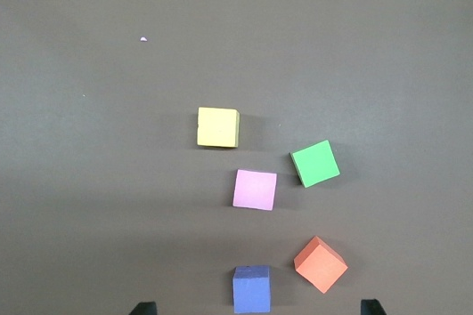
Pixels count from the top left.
1. Suppose the green block at pixel 314,162 and a cup placed at the exact middle of the image trade positions. Which way does the cup travel, left or right?
Right
2. Would a leftward swipe starting at the yellow foam cube at pixel 218,124, as seen by the camera, head toward the green block at pixel 314,162?
No
